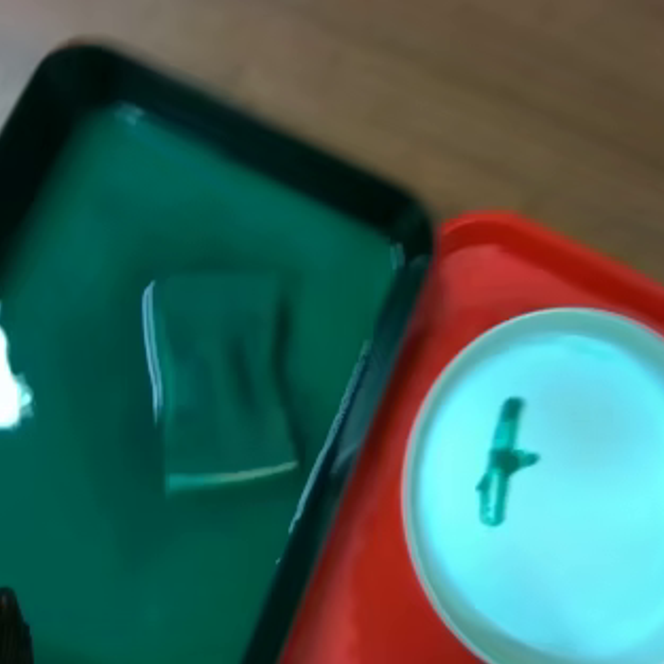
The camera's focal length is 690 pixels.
Q: Is the green sponge most distant from the left or right edge of the photo? Answer in JSON.
A: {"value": "right"}
Q: Would turning the camera right reduce the error in centring the green sponge? Answer in JSON.
A: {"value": "no"}
Q: Compared with the spot now at the image centre, does the dark green tray at pixel (141, 187) slip out of the picture later or earlier when the camera turns left? Answer in JSON.
A: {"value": "later"}
